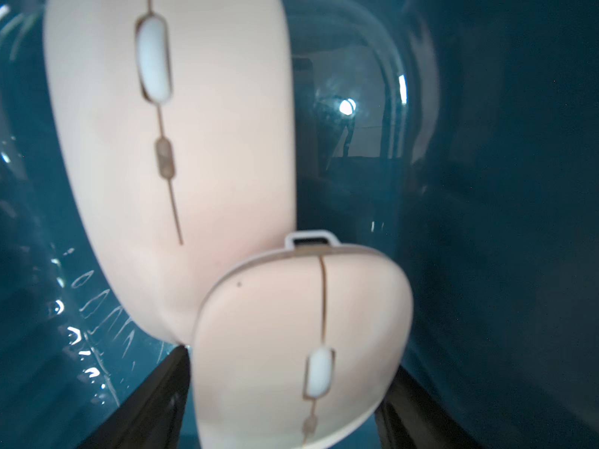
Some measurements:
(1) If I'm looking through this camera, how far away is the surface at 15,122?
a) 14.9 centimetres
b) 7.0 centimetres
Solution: b
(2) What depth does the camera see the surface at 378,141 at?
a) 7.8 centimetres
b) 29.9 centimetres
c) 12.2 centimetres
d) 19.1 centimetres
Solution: a
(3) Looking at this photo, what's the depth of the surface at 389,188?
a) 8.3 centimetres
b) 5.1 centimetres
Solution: a
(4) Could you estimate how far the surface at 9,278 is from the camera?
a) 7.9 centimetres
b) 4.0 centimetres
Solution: a
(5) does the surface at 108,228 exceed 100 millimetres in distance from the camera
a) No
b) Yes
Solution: a
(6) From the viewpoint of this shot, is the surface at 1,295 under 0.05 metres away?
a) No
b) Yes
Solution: a
